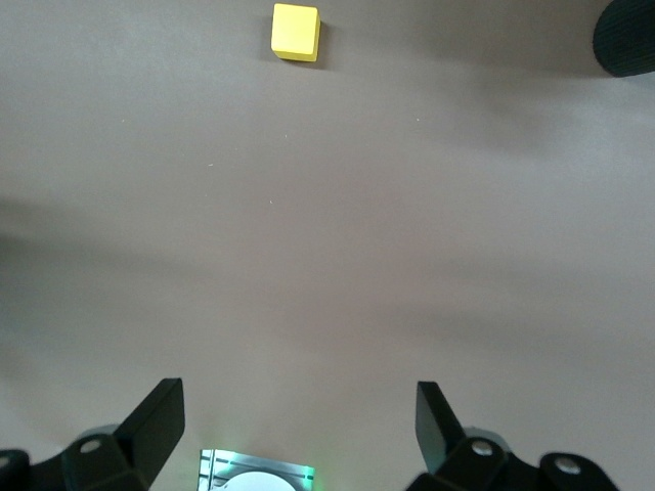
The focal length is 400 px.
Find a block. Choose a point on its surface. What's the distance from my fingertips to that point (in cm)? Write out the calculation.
Where the fingertips would meet: at (303, 391), depth ≈ 16.4 cm
Block: at (297, 23), depth ≈ 44.8 cm
Ahead = object depth − fingertip depth = 44.8 − 16.4 = 28.4 cm
Right of the fingertips ≈ -2.6 cm
Down from the fingertips ≈ -31.5 cm
Distance = √(ahead² + right² + down²) = √(28.4² + (-2.6)² + (-31.5)²) = 42.5 cm
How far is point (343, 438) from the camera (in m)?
0.653
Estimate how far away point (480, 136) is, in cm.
52.0
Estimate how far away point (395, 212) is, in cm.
55.1
